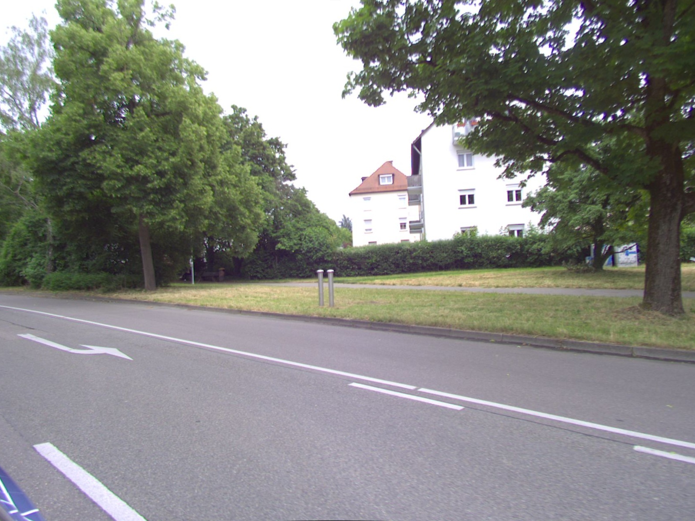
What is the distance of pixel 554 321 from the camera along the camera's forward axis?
27.7ft

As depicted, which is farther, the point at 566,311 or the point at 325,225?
the point at 325,225

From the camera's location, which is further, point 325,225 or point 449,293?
point 325,225

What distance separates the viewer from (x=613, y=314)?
28.8 ft

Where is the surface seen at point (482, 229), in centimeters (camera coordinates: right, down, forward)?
(983, -215, 3171)

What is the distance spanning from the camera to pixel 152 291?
66.3ft

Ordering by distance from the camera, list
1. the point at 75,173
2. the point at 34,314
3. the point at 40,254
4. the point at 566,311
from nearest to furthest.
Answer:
1. the point at 566,311
2. the point at 34,314
3. the point at 75,173
4. the point at 40,254

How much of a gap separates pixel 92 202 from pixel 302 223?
14.1m

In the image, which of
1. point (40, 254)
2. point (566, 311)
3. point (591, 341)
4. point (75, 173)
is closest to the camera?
point (591, 341)

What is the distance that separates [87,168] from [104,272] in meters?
8.06

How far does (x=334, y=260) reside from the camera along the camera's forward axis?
29801 millimetres

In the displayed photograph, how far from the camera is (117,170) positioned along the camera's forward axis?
1623 centimetres

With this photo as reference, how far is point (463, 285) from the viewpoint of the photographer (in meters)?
21.5

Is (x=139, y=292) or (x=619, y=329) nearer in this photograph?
(x=619, y=329)

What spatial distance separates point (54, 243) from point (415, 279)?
71.1 ft

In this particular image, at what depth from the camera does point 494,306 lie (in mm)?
11109

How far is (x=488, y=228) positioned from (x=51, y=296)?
2806 centimetres

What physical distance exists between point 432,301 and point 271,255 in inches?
801

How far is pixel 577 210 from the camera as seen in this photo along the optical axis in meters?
21.9

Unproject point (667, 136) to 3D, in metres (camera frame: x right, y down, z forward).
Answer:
(5.92, -2.23, 8.14)

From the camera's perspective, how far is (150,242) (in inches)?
832

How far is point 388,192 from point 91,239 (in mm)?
36374

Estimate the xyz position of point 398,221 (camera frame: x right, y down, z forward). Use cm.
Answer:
(633, -477, 5392)
